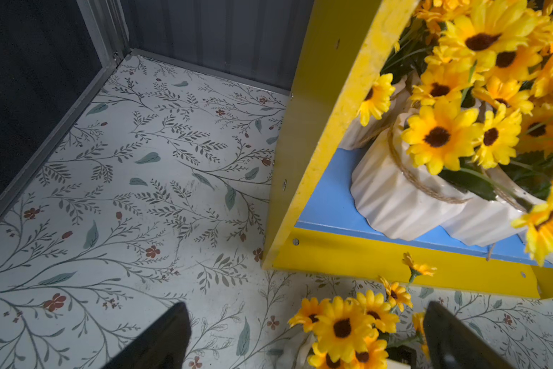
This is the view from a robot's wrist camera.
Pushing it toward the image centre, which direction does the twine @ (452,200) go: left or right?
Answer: left
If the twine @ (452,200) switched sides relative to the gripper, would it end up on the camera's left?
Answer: yes
